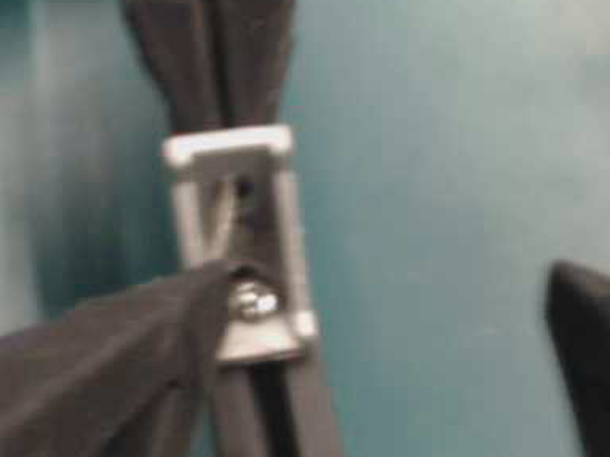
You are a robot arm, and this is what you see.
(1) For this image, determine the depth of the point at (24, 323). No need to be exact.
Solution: Approx. 21 centimetres
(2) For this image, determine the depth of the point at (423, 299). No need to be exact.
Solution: Approx. 22 centimetres
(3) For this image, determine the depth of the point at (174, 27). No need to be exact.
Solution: Approx. 16 centimetres
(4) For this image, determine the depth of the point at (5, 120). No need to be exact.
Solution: Approx. 24 centimetres
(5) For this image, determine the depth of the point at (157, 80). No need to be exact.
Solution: Approx. 17 centimetres
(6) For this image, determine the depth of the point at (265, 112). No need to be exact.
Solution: Approx. 17 centimetres
